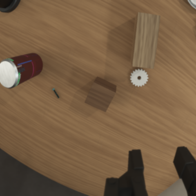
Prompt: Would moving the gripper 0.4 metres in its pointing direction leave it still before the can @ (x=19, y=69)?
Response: No

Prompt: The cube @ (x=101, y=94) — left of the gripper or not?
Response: Yes

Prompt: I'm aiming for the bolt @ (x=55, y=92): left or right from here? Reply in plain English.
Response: With the gripper as reference, the bolt @ (x=55, y=92) sits to the left.

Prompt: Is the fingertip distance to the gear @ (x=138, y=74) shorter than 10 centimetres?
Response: No

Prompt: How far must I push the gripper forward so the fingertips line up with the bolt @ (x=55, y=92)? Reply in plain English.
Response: The bolt @ (x=55, y=92) lies ahead of the gripper tips, along the gripper axis, by 28.5 centimetres.

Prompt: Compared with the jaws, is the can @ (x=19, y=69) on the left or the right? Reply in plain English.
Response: Aligning the TCP with the can @ (x=19, y=69) requires a shift to the left.

